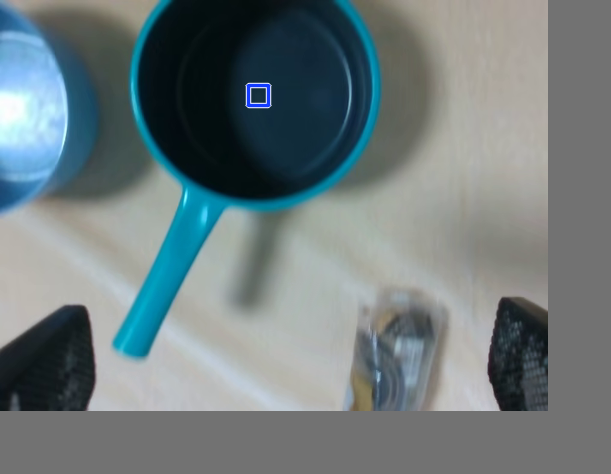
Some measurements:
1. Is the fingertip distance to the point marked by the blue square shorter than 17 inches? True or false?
True
